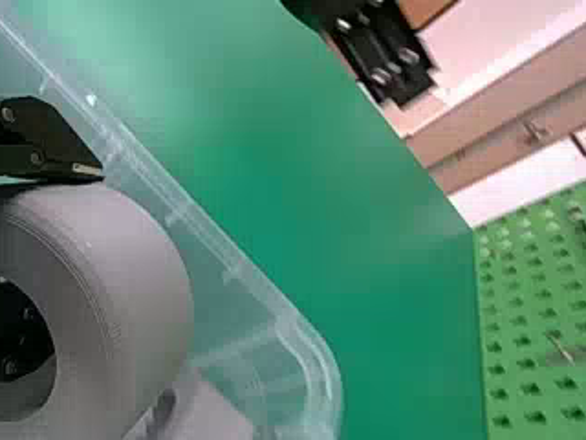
Which sits in front relative to the camera, the surface at [425, 136] or the surface at [486, 198]?
(A) the surface at [425, 136]
(B) the surface at [486, 198]
Answer: (B)
Tell me the distance from the viewpoint to the surface at [242, 321].
(A) 627 mm
(B) 163 mm
(C) 256 mm
(D) 400 mm
Answer: (C)
Let me know the depth of the surface at [405, 231].
(A) 801 mm
(B) 1689 mm
Answer: (A)
